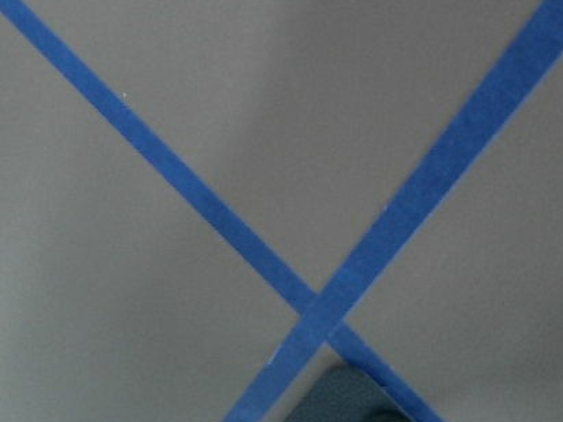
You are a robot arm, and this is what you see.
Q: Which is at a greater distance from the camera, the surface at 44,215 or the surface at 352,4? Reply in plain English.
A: The surface at 44,215.
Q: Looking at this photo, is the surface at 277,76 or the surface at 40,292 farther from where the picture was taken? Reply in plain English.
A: That would be the surface at 40,292.
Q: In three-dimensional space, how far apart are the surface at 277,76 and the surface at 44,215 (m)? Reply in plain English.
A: About 0.123 metres, straight-line.
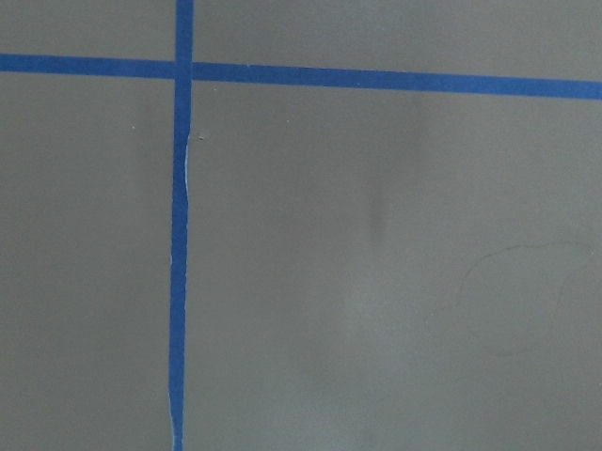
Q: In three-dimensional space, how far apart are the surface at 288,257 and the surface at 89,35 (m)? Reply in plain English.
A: About 0.174 metres, straight-line.
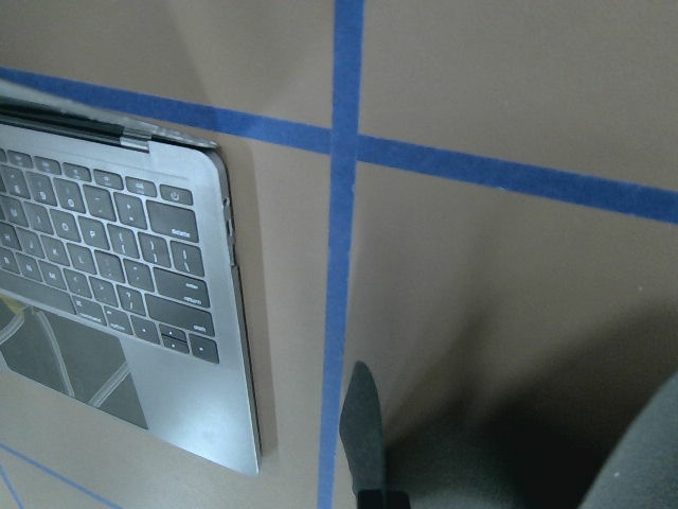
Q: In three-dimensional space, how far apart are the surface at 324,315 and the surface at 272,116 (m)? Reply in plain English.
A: About 0.090 metres, straight-line.
